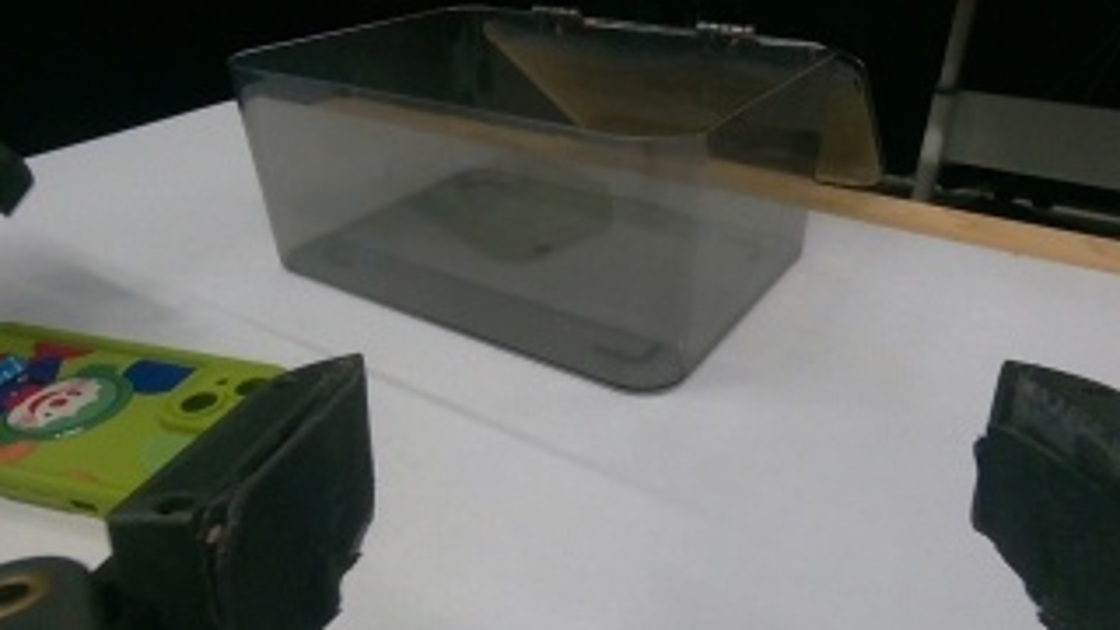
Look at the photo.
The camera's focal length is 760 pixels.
Measure the width of the box from the image.
Measured across, the box comes to 24.7 centimetres.
What is the depth value of the lime-green cartoon phone case?
From the lens, the lime-green cartoon phone case is about 26.0 centimetres away.
How far is the box from me, looking through this camera?
The z-distance from the camera to the box is 26.2 centimetres.
